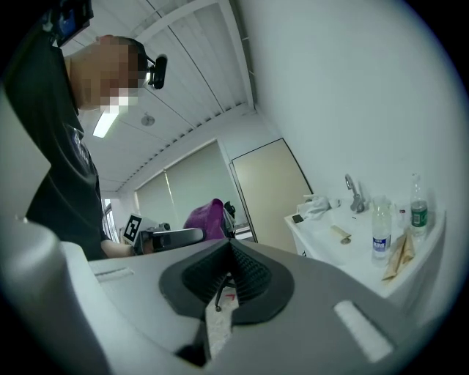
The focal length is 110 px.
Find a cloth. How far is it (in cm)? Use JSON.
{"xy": [207, 217], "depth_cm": 20.2}
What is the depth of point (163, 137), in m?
2.11
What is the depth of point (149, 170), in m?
2.74
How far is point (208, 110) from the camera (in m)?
1.94
